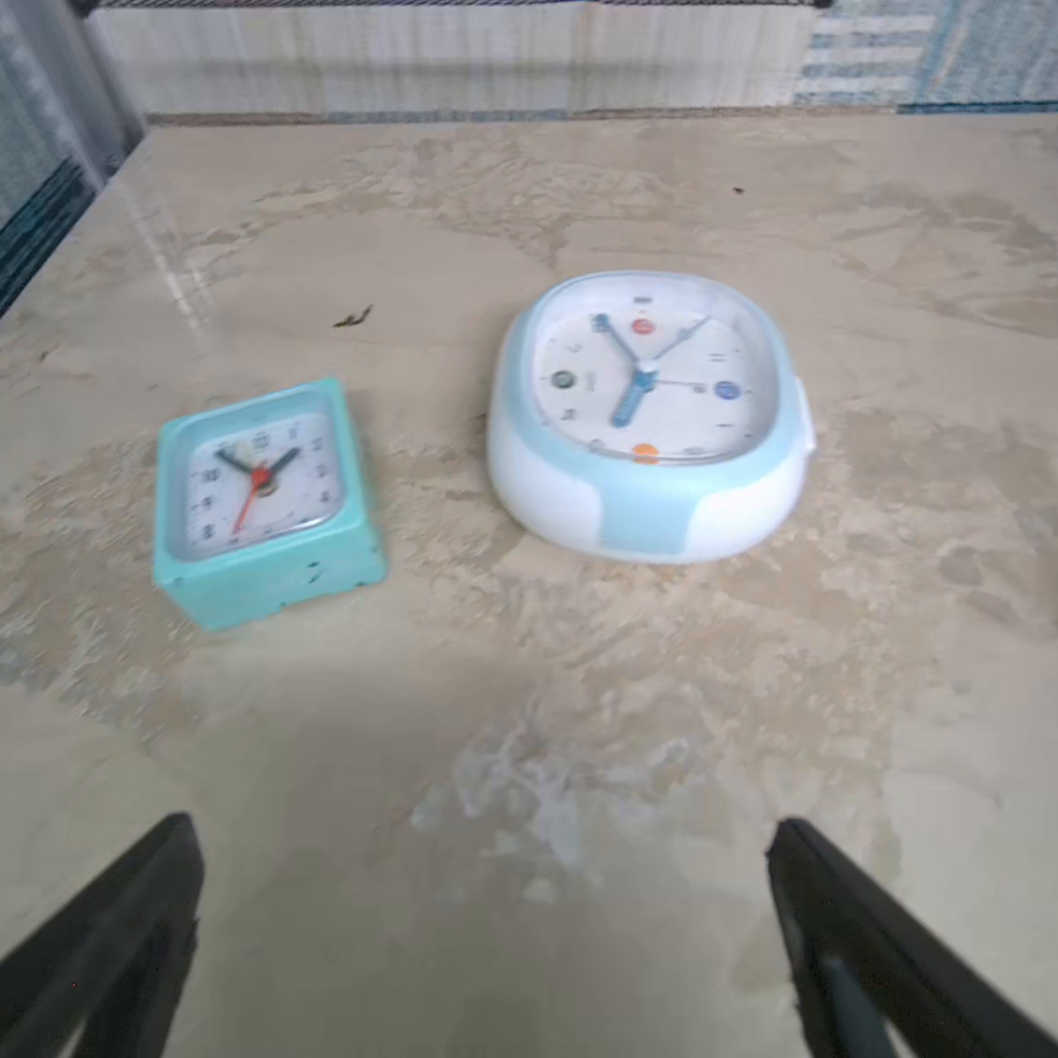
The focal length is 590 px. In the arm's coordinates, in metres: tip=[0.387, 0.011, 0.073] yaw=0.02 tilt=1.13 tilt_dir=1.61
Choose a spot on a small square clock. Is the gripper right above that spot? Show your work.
Small square clock: at (259, 494)
Spot straight below the gripper: (504, 895)
Error right in the picture ≈ -0.069 m
Error up in the picture ≈ 0.091 m
Picture right, in the arm's axes = (cos(yaw), sin(yaw)) = (cos(0.02), sin(0.02)) = (1.000, 0.020)
Picture up, in the arm's axes = (-sin(yaw), cos(yaw)) = (-0.020, 1.000)
Move = error right · picture right + error up · picture up = -0.069 · (1.000, 0.020) + 0.091 · (-0.020, 1.000) = (-0.071, 0.090) m
Target = tip + move = (0.387, 0.011) + (-0.071, 0.090) = (0.316, 0.101) m
Distance to move = √((-0.071)² + 0.090²) = 0.115 m
Lined up (within 0.02 m)? 0.115 ≥ 0.02, so no
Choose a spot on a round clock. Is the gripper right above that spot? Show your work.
Round clock: at (649, 413)
Spot straight below the gripper: (504, 895)
Error right in the picture ≈ 0.045 m
Error up in the picture ≈ 0.110 m
Picture right, in the arm's axes = (cos(yaw), sin(yaw)) = (cos(0.02), sin(0.02)) = (1.000, 0.020)
Picture up, in the arm's axes = (-sin(yaw), cos(yaw)) = (-0.020, 1.000)
Move = error right · picture right + error up · picture up = 0.045 · (1.000, 0.020) + 0.110 · (-0.020, 1.000) = (0.043, 0.111) m
Target = tip + move = (0.387, 0.011) + (0.043, 0.111) = (0.430, 0.122) m
Distance to move = √(0.043² + 0.111²) = 0.119 m
Lined up (within 0.02 m)? 0.119 ≥ 0.02, so no
